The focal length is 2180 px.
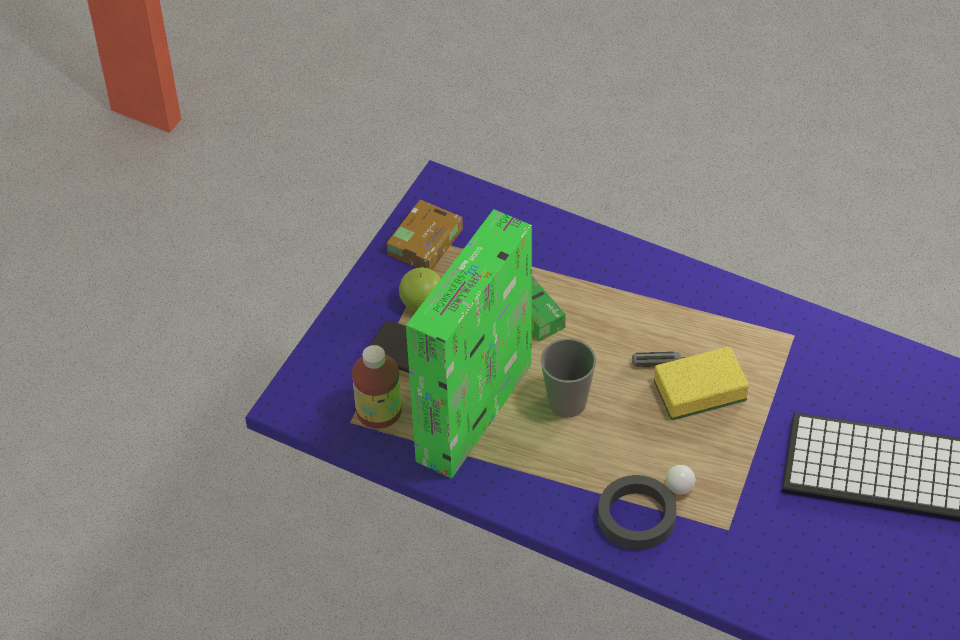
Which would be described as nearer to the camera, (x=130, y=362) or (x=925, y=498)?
(x=925, y=498)

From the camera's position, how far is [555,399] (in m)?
2.999

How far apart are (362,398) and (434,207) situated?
38.9 cm

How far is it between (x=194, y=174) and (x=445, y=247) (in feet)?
4.343

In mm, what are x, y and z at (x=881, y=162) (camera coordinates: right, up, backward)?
(810, 318, -4399)

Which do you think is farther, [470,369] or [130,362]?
[130,362]

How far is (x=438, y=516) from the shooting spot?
3.890m

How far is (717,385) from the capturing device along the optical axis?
9.893ft

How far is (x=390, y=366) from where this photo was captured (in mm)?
2963

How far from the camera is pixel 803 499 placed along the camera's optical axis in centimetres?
294.0

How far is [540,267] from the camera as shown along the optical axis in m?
3.202

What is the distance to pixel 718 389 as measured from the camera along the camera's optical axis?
3011mm

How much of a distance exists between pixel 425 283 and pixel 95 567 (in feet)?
3.478

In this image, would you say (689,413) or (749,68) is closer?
(689,413)

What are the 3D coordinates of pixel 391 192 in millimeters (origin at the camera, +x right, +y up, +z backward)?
(-178, 256, -4374)

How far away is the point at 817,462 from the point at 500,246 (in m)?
0.534

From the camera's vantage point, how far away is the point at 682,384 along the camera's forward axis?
3.018m
